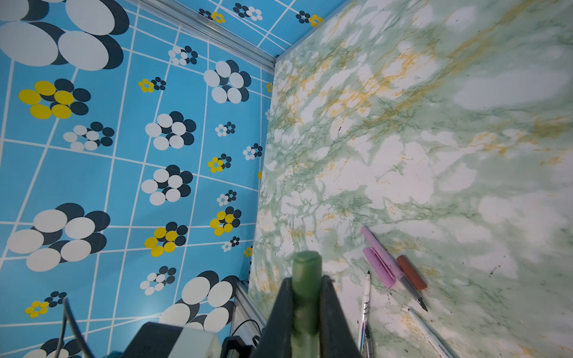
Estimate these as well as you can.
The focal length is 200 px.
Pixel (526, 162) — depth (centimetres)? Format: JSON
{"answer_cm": 19.2}
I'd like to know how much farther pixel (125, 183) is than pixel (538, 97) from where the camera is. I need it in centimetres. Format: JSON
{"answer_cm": 31.3}
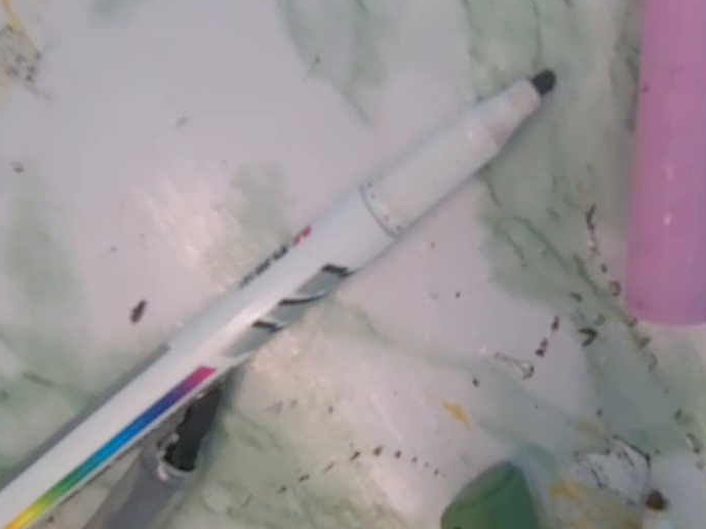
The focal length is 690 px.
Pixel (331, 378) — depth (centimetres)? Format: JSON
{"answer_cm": 12.1}
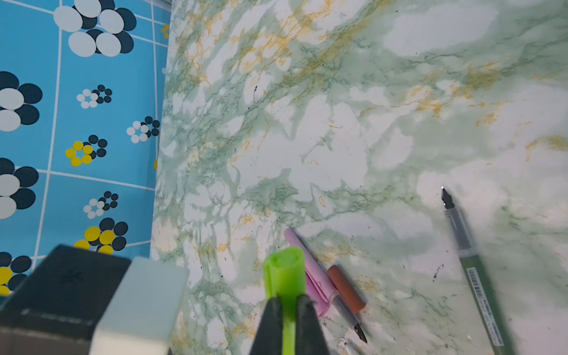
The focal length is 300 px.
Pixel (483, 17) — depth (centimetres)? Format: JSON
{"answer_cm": 20.4}
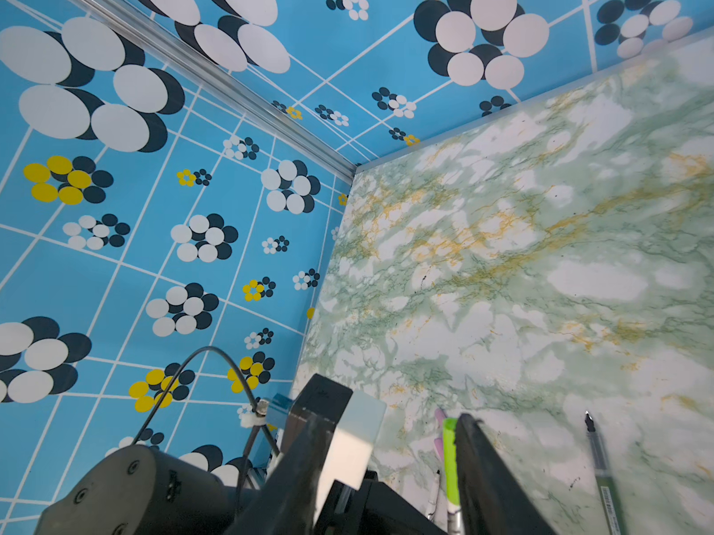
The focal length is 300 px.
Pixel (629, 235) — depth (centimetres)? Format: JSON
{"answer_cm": 26.7}
